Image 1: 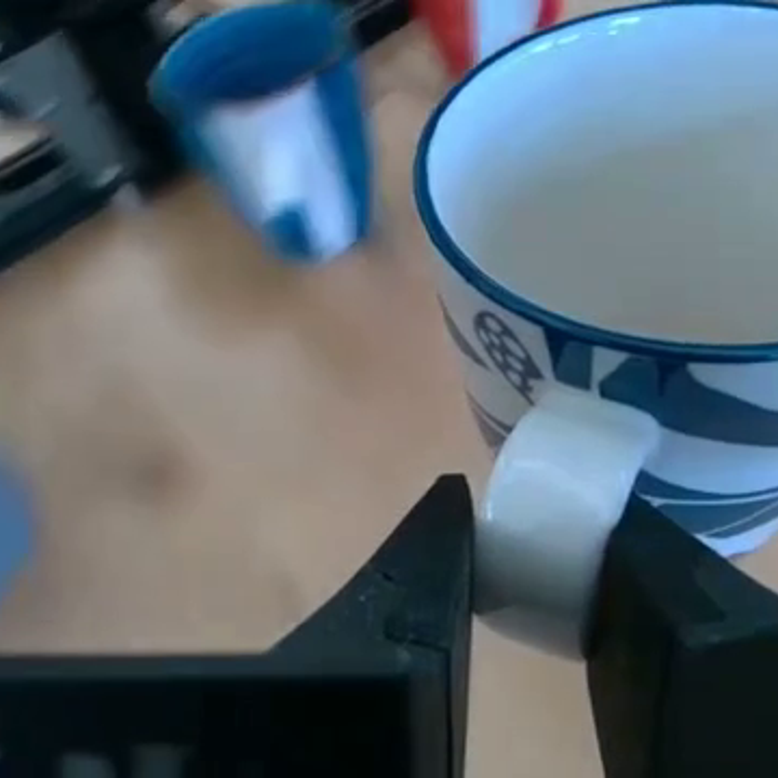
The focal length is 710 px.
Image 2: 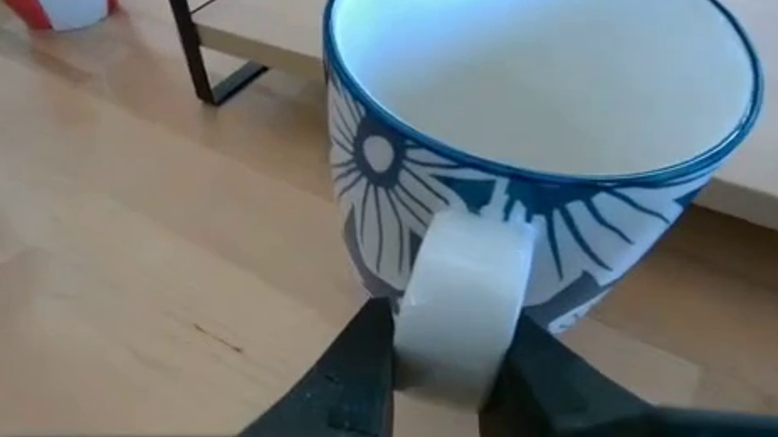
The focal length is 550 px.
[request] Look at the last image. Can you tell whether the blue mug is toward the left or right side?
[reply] right
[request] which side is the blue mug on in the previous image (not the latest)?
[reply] left
